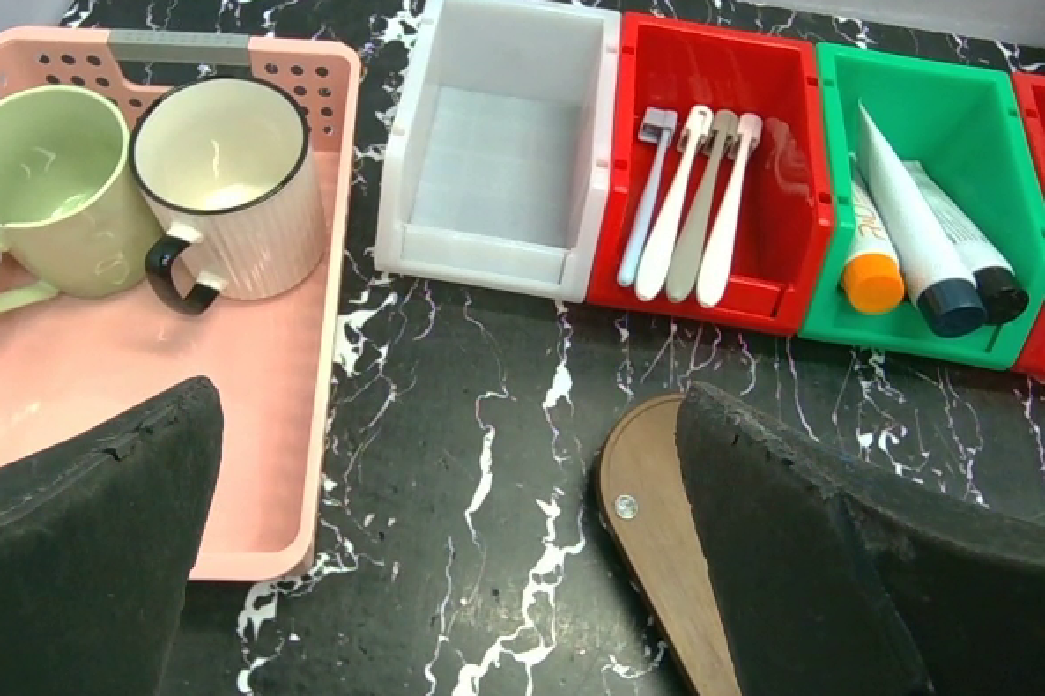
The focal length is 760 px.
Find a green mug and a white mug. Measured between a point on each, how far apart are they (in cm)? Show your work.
Green mug: at (41, 182), depth ≈ 41.8 cm
White mug: at (222, 152), depth ≈ 40.8 cm
Difference in the image plane ≈ 10.5 cm
Depth difference = 41.8 − 40.8 = 1.0 cm
Total distance = √(difference in the image plane² + depth difference²) = √(10.5² + 1.0²) = 10.5 cm
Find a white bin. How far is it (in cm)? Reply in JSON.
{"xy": [503, 129], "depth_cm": 51.5}
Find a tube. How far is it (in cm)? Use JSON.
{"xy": [938, 279], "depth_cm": 39.3}
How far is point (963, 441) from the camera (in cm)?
42.8
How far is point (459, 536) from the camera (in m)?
0.39
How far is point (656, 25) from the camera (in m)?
0.46
